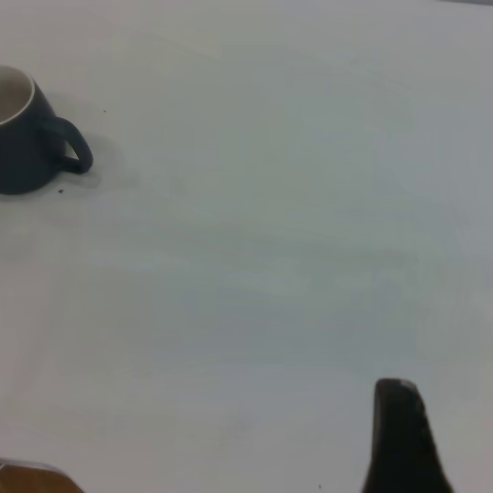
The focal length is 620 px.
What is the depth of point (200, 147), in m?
0.587
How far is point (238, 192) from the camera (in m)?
0.561
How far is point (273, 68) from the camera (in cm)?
64.0
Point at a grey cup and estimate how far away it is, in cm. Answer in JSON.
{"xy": [2, 133], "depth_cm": 49.9}
